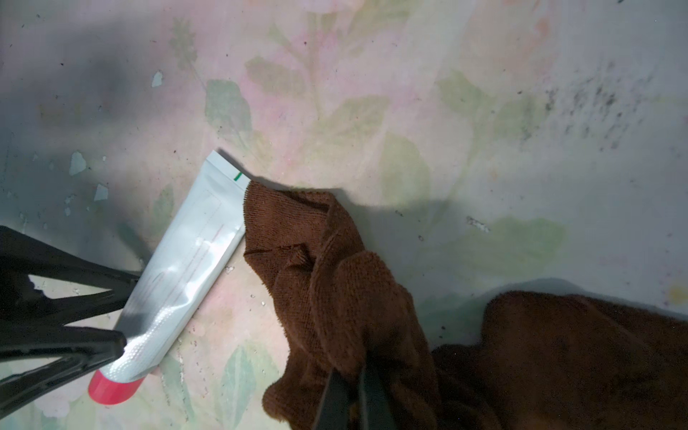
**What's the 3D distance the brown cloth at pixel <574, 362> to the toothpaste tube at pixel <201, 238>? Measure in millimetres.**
It comes to 203 millimetres.

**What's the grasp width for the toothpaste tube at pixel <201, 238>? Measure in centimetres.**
That'd be about 4 centimetres.

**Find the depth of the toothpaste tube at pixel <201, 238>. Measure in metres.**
The toothpaste tube at pixel <201, 238> sits about 0.16 metres away.

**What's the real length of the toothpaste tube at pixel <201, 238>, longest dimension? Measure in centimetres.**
It's 17 centimetres long.

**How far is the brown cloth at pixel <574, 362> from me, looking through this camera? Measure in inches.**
4 inches.

